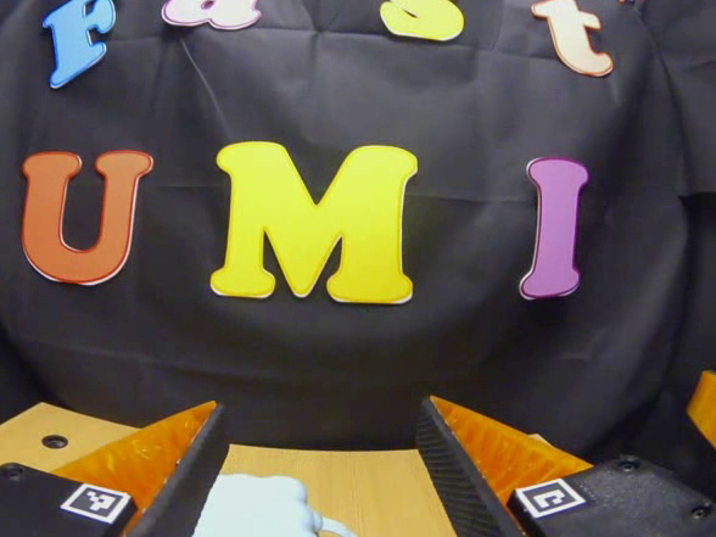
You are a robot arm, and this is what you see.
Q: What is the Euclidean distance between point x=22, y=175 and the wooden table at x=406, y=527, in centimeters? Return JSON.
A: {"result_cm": 99}
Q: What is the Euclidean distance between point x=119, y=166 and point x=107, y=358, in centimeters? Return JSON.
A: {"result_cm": 40}
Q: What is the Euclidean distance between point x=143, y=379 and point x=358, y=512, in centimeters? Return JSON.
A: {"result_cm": 45}
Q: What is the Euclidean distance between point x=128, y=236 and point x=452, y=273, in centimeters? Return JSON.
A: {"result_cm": 56}
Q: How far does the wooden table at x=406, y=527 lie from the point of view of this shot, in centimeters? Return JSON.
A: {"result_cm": 44}
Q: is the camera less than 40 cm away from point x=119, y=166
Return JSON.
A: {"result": false}
